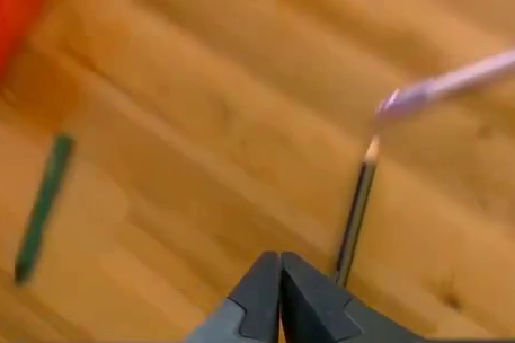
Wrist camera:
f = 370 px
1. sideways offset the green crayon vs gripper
5.1 inches to the left
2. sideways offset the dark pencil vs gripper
1.7 inches to the right
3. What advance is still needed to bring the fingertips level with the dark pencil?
3.2 inches
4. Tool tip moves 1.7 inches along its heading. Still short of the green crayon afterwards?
yes
